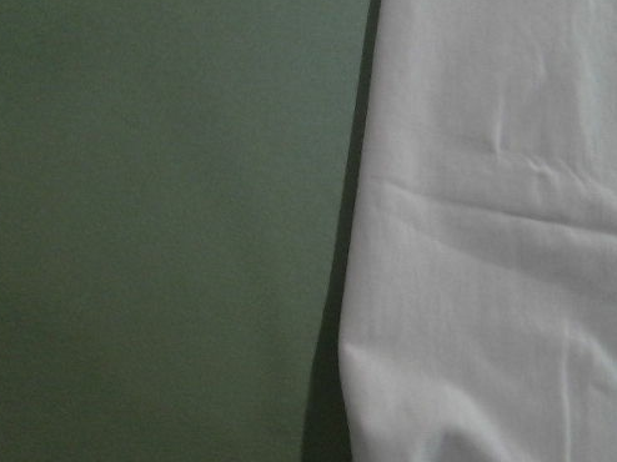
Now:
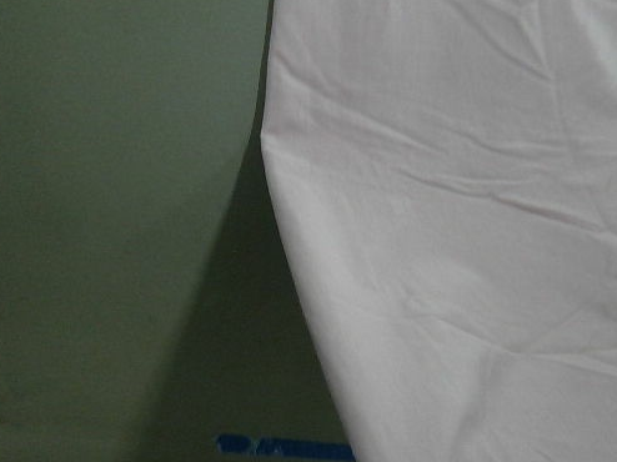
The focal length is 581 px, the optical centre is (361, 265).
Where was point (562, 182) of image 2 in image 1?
out of view
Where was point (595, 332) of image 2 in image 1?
out of view
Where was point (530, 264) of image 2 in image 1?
out of view
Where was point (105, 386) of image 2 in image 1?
out of view
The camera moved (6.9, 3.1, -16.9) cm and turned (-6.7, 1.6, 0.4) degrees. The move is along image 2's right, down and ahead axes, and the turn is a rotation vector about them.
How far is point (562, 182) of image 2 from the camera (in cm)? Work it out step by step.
Same point in image 1: out of view, so can't triangulate
Estimated depth ≈ 39.2 cm
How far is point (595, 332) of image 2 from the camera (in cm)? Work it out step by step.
Same point in image 1: out of view, so can't triangulate
Estimated depth ≈ 37.4 cm
